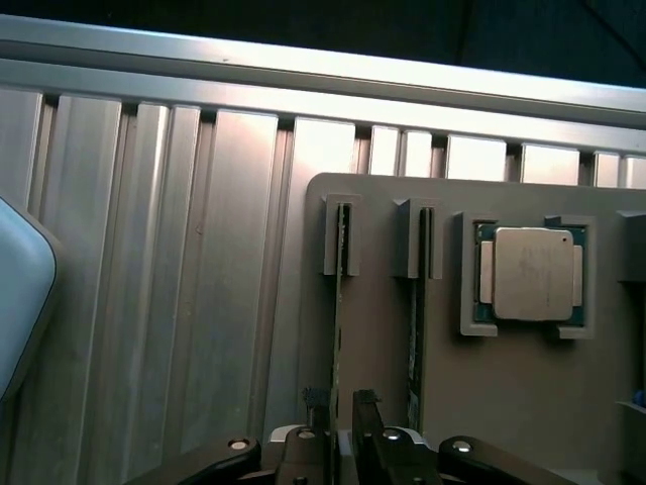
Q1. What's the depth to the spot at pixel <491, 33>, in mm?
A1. Close to 1095 mm.

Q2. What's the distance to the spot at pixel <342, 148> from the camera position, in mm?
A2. That's 202 mm.

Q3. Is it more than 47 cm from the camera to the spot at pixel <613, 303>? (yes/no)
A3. no

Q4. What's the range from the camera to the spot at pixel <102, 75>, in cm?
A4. 19.9 cm or so.

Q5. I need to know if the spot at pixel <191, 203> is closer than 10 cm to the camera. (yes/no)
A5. no

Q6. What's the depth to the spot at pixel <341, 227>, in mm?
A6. It's 168 mm away.

